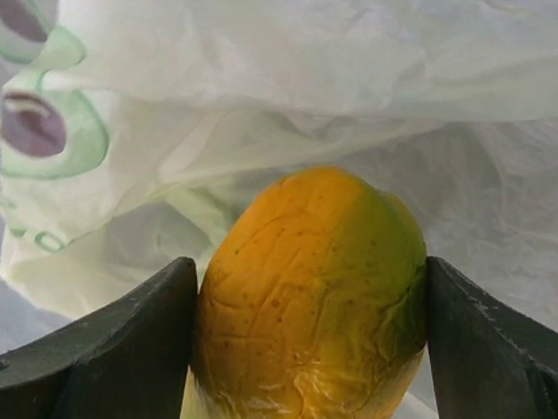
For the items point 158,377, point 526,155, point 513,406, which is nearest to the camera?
point 513,406

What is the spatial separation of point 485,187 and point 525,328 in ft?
0.327

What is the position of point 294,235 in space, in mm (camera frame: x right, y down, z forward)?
(4, 6, 120)

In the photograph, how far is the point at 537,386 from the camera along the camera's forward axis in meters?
0.070

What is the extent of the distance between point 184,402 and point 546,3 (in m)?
0.158

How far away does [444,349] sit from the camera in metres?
0.120

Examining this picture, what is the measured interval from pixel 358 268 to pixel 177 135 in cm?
9.4

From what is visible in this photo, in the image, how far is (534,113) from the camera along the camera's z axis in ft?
0.541

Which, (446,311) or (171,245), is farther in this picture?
(171,245)

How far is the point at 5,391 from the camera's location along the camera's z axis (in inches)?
2.38

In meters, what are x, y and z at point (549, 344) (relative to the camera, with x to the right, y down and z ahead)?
(0.045, 0.023, 0.084)

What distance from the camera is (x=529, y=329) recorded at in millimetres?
91

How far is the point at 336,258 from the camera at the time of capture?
116 millimetres

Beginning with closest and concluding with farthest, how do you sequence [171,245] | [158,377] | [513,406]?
[513,406]
[158,377]
[171,245]

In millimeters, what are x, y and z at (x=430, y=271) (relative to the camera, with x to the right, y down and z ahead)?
(41, 17, 136)

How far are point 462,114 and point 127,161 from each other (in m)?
0.116

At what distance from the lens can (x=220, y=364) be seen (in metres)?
0.119

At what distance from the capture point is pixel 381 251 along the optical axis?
0.121 meters

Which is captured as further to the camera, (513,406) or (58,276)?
(58,276)

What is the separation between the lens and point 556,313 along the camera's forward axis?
0.181 m

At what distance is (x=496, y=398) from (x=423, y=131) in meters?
0.117

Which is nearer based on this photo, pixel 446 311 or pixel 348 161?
pixel 446 311

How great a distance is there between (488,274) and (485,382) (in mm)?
107
